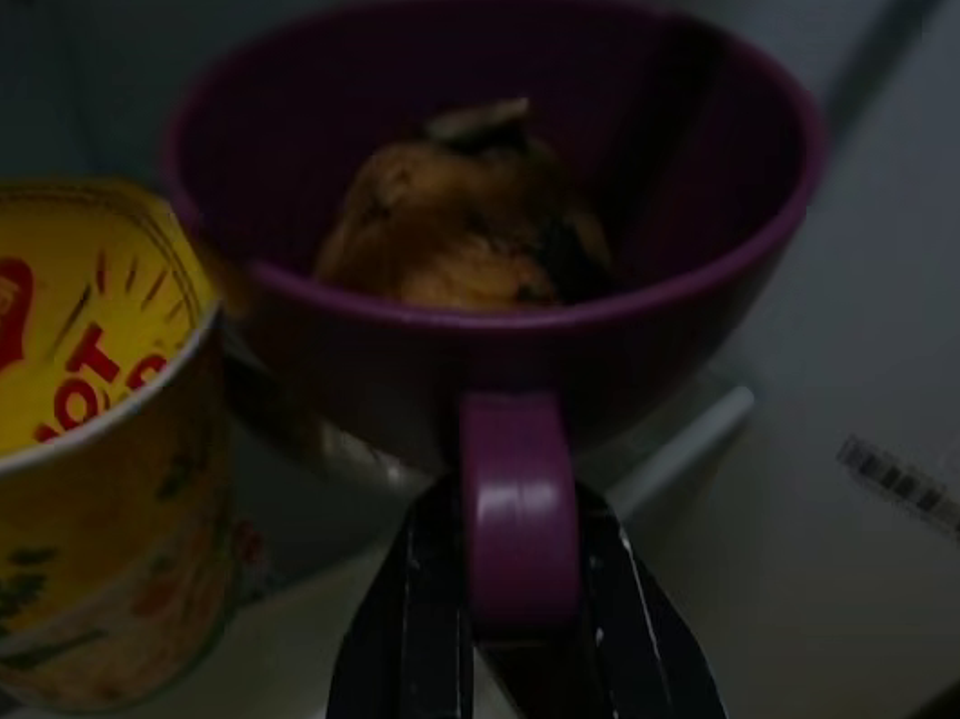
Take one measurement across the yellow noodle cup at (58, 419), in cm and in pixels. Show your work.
Real size ~ 11.9 cm
Edge pixels: (58, 185), (58, 709)
Size in pixels = 709 - 185 = 524 px
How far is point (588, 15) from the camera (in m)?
0.143
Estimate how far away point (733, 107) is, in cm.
12.6
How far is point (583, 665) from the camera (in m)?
0.076
